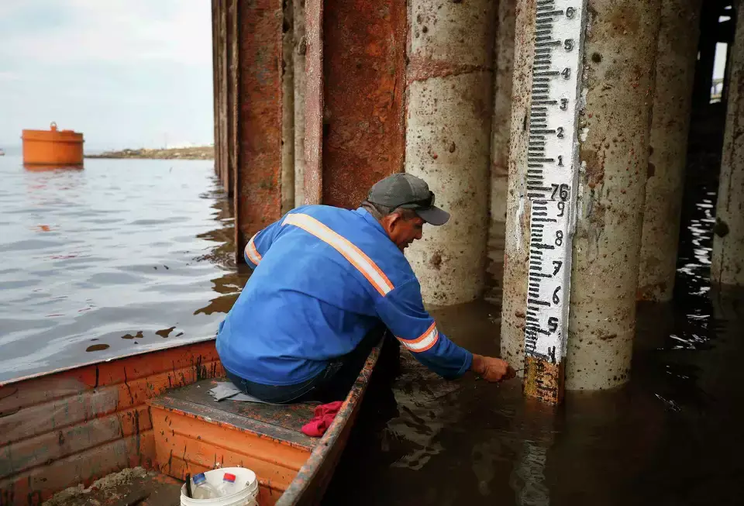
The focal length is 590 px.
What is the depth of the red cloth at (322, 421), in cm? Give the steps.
Endpoints: (337, 401), (311, 436)
Actual size ~ 20.8 cm
Size in pixels = sqrt((337 - 311)**2 + (436 - 401)**2) = 44 px
Depth = focal length * actual size / size in pixels = 590 * 20.8 / 44 = 278.9 cm
